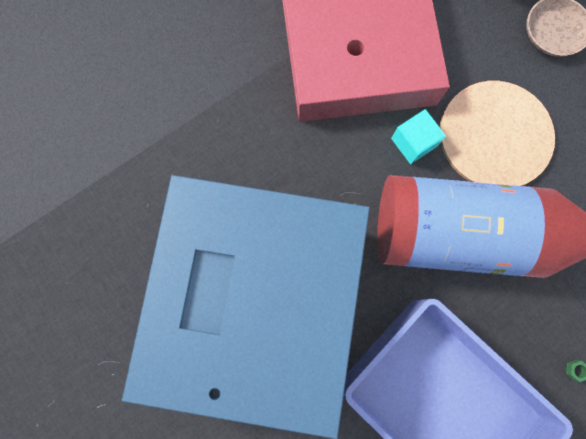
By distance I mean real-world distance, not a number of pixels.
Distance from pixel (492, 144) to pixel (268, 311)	22.3 centimeters
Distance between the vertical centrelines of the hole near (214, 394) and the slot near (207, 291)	5.7 centimeters
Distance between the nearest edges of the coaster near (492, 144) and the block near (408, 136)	0.4 centimeters
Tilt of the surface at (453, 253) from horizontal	48°
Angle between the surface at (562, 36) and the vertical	90°
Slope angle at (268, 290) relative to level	0°
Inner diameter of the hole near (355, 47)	1.3 centimeters
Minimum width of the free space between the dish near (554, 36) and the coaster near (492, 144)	3.4 centimeters
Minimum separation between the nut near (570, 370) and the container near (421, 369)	3.2 centimeters
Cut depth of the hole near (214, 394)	1.1 centimeters
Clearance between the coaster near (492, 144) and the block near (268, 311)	9.1 centimeters
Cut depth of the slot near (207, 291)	0.5 centimeters
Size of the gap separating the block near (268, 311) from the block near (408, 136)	6.7 centimeters
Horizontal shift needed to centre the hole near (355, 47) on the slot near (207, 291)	20.4 centimeters
